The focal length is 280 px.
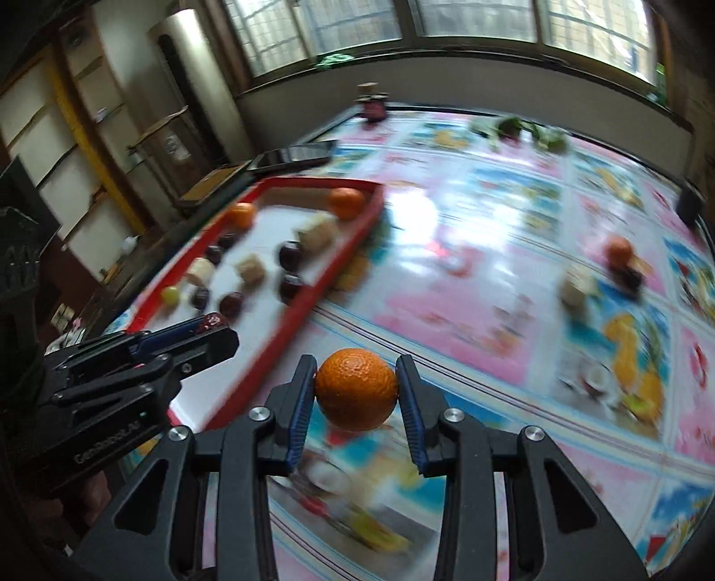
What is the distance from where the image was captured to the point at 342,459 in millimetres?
152

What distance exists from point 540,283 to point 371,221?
165 mm

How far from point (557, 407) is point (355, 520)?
146 mm

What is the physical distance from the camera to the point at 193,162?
1.363m

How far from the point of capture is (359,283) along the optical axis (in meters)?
0.237

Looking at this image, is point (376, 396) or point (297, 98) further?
point (297, 98)

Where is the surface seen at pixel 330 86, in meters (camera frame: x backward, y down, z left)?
(-1.173, -1.127, 0.129)

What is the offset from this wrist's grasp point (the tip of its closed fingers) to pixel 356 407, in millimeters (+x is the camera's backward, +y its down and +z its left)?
(30, 6, 0)

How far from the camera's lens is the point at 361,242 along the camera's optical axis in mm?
258

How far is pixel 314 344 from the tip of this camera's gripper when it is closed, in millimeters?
87

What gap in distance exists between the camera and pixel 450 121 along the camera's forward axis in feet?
1.429

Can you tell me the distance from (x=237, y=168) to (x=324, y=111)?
0.591m

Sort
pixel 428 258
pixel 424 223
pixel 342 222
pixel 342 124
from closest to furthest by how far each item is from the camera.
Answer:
1. pixel 428 258
2. pixel 424 223
3. pixel 342 222
4. pixel 342 124

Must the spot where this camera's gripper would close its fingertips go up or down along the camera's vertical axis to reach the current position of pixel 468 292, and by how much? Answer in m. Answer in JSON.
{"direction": "up", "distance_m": 0.038}

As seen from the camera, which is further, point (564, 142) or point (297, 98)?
point (297, 98)

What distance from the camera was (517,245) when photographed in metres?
0.219

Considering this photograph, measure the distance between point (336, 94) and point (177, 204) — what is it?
3.634 ft

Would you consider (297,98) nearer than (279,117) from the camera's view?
Yes

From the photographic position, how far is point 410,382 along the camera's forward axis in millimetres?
96

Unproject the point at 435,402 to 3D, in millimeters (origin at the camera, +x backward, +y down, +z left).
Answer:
(-83, 35, -27)

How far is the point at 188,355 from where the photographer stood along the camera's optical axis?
12.3 centimetres

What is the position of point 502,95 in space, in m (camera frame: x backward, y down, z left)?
(-0.797, -0.829, -0.617)

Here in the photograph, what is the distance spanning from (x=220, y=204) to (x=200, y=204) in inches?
39.07

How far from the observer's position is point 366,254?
10.12 inches

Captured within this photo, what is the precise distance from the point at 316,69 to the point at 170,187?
1106 millimetres

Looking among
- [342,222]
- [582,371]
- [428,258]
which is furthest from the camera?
[342,222]

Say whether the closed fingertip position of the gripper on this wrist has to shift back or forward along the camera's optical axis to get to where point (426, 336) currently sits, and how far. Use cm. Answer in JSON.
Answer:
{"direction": "forward", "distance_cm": 6.2}
